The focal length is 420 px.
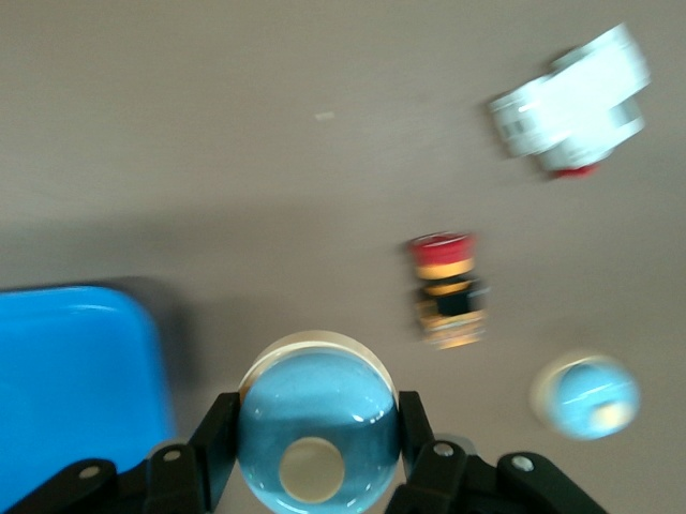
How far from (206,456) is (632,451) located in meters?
0.386

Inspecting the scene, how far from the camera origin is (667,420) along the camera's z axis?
0.350 metres

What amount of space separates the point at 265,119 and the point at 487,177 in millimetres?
162

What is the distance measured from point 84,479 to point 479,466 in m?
0.101

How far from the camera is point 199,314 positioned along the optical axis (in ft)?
0.983

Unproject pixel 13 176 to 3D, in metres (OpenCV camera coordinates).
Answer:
(-0.220, -0.055, 0.272)

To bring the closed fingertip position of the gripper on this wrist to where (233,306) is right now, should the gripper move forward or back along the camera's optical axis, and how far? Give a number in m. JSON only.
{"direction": "forward", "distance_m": 0.137}

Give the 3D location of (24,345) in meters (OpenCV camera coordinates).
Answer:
(-0.226, 0.061, 0.289)

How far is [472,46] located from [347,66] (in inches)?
3.43

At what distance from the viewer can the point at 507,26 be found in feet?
0.925

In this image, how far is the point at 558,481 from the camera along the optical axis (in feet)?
0.320

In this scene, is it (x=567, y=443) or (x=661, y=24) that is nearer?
(x=661, y=24)

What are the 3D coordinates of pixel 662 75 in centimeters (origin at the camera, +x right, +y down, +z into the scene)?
(23.0, -13.3, 29.8)

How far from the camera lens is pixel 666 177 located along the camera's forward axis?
312mm

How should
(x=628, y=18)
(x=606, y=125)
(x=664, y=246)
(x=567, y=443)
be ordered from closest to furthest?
(x=606, y=125) < (x=628, y=18) < (x=664, y=246) < (x=567, y=443)

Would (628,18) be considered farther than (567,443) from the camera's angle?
No

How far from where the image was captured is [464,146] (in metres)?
0.294

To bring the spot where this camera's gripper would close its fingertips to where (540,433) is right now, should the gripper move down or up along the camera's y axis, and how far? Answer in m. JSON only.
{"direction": "down", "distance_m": 0.086}

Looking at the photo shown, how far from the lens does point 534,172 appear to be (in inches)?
11.91

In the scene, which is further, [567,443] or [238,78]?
[567,443]

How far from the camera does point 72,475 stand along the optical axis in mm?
102

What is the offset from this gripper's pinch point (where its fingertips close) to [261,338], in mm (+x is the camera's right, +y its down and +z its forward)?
(-52, 0, 143)

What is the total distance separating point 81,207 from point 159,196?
0.052 meters

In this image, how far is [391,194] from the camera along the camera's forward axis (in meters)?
0.296

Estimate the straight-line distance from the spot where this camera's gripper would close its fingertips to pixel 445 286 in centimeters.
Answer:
15.1

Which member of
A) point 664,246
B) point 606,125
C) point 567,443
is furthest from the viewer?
point 567,443

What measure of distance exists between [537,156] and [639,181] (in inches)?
3.32
